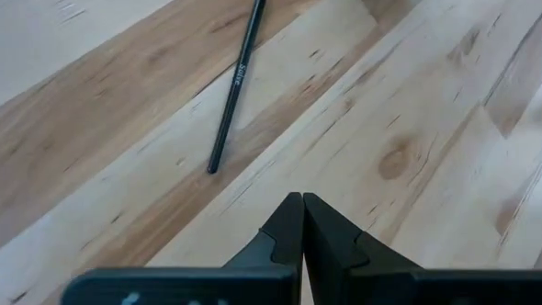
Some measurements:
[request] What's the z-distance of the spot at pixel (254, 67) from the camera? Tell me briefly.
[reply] 16.4 cm.
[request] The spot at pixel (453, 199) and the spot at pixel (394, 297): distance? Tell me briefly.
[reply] The distance is about 20.4 cm.
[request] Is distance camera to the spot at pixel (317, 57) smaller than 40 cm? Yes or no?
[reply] yes
